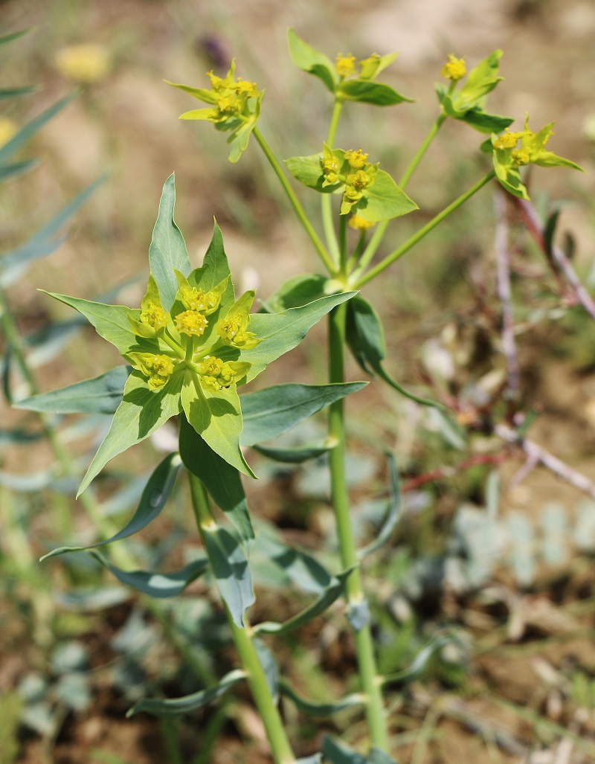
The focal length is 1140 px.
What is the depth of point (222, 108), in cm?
22.7
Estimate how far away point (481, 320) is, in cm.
35.0
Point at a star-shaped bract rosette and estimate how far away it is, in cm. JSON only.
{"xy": [191, 345], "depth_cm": 22.0}
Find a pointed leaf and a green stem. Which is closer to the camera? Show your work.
Pointed leaf: at (145, 504), depth ≈ 24.0 cm
Green stem: at (346, 536), depth ≈ 26.7 cm
Compare the depths: 24.0 < 26.7
Answer: pointed leaf
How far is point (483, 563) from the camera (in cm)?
36.0
